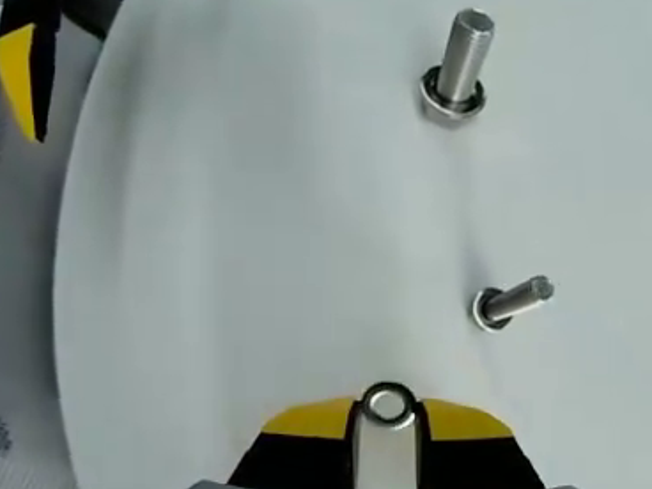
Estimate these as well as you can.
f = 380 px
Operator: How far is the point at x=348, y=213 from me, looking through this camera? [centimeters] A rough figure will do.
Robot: The point at x=348, y=213 is at a depth of 18 cm.
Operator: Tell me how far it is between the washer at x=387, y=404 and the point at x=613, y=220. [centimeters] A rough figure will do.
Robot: The distance from the washer at x=387, y=404 to the point at x=613, y=220 is 16 cm.
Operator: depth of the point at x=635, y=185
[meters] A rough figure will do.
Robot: The camera sees the point at x=635, y=185 at a depth of 0.17 m.
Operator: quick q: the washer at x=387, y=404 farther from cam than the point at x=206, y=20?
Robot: no
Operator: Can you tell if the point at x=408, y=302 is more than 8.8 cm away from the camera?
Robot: yes
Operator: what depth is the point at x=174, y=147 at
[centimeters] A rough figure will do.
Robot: Along the camera's viewing axis, the point at x=174, y=147 is 20 cm out.
